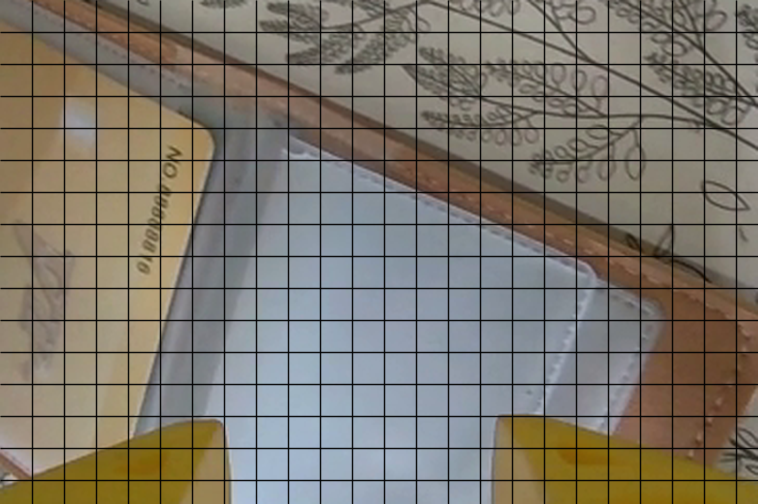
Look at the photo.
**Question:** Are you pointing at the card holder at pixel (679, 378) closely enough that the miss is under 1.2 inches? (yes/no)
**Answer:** No.

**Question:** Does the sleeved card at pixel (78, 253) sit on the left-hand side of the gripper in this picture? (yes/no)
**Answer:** Yes.

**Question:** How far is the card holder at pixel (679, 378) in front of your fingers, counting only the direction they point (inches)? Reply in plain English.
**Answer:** 0.9 inches.

